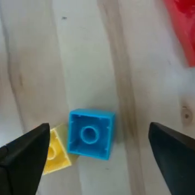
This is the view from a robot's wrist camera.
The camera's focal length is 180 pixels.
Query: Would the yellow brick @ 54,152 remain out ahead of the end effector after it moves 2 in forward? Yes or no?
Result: No
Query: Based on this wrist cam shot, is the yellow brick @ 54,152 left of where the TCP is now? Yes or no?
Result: Yes
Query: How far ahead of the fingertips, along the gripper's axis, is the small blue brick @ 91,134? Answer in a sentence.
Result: Along the gripper's pointing direction, the small blue brick @ 91,134 lies ahead of the fingertips by 1.6 cm.
